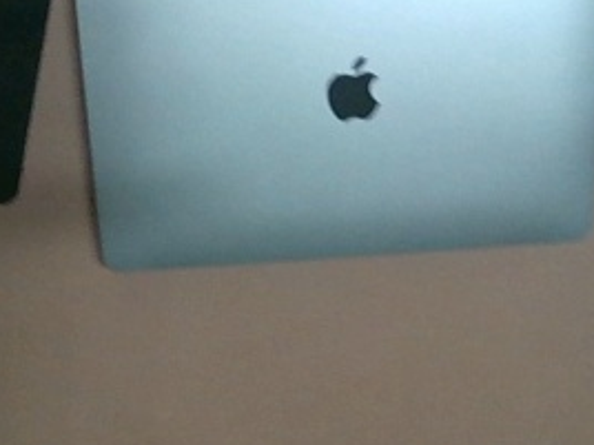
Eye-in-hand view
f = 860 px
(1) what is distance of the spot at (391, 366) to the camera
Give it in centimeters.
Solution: Looks like 57.3 cm.
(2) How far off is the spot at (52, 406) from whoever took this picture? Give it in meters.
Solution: Maybe 0.552 m.
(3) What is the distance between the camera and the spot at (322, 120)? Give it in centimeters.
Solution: Its depth is about 50.0 cm.
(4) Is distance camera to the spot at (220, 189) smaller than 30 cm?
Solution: no
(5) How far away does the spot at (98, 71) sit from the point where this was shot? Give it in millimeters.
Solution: Around 473 mm.
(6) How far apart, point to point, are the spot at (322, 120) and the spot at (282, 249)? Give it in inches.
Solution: About 3.3 in apart.
